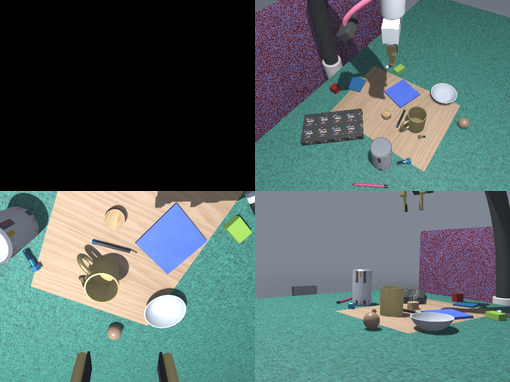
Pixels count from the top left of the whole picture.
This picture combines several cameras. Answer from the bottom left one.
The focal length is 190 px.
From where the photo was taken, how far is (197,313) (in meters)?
0.517

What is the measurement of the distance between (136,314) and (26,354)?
1.151 feet

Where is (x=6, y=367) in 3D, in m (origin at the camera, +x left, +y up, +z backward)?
(0.374, -0.249, -0.574)

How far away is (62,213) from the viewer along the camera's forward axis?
358 mm

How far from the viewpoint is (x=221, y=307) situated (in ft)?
1.680

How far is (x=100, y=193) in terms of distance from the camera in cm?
34.5

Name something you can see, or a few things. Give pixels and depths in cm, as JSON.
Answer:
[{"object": "mug", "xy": [100, 283], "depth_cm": 43.5}, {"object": "tile", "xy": [171, 239], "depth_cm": 39.5}, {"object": "bowl", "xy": [165, 311], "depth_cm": 49.9}, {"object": "pencil", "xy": [112, 246], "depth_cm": 39.1}, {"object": "bolt", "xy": [82, 279], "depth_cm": 42.2}, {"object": "can", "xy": [6, 234], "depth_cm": 25.7}]

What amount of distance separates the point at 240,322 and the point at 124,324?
0.333 metres

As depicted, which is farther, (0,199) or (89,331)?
(89,331)

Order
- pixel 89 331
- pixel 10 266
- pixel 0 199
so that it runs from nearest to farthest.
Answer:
1. pixel 0 199
2. pixel 10 266
3. pixel 89 331

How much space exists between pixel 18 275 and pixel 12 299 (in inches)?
2.86

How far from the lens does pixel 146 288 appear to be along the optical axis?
0.462 metres

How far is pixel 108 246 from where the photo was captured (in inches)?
15.38

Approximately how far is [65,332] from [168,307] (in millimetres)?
289

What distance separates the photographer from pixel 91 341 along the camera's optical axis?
21.39 inches

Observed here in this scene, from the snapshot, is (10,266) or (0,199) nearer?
(0,199)

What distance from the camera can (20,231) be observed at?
0.291 metres

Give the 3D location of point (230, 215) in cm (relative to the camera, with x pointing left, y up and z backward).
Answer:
(-20.9, 14.3, -38.6)
